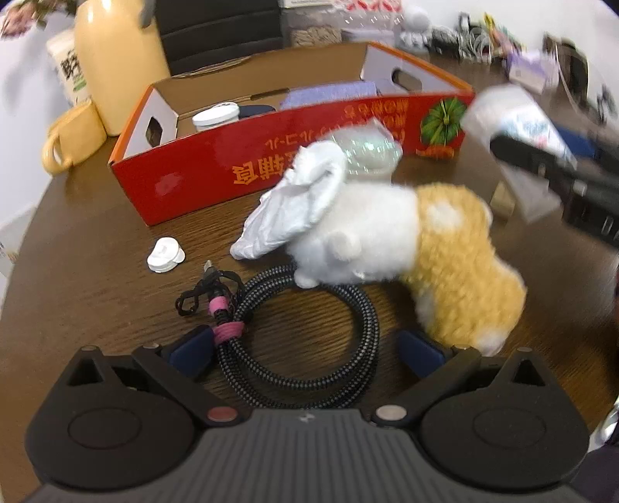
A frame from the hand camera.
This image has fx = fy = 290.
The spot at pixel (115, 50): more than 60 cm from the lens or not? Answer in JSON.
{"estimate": false}
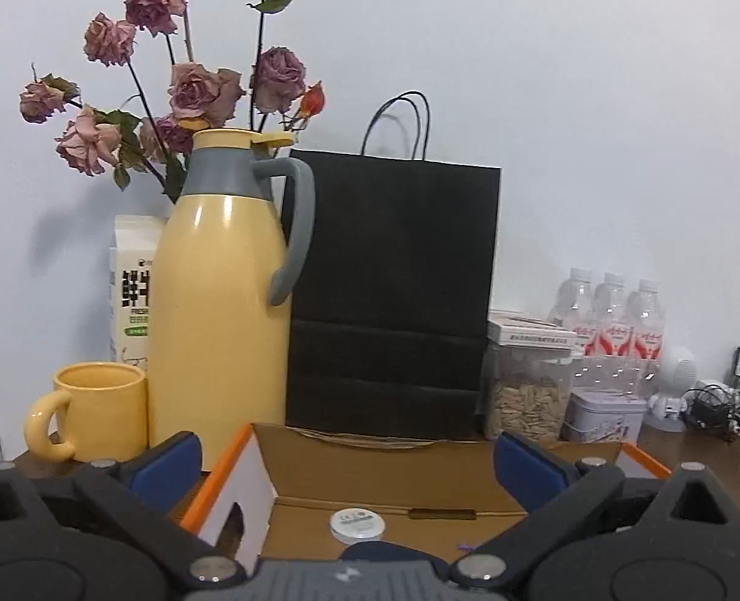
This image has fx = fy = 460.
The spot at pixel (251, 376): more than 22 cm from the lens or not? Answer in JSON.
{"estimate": true}
